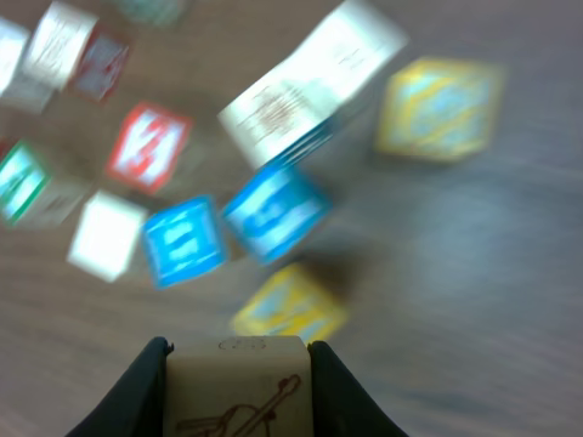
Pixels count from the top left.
Depth comparison between pixel x=208, y=364 and pixel x=505, y=327: which is farther?

pixel x=505, y=327

Depth comparison between pixel x=40, y=245 and pixel x=151, y=155: which is farther?

pixel x=40, y=245

I want to know how far pixel x=482, y=317 is from the camera. Answer in inches. Just the number.

6.6

Estimate how far from the lens pixel x=378, y=334 is. Answer in inches. Just the number.

6.9

Let me know the depth of pixel x=139, y=155. Answer in inches. Just the number.

6.7

Determine the distance from pixel x=482, y=317 to pixel x=139, y=155. Answer in inches. Just the number.

6.3

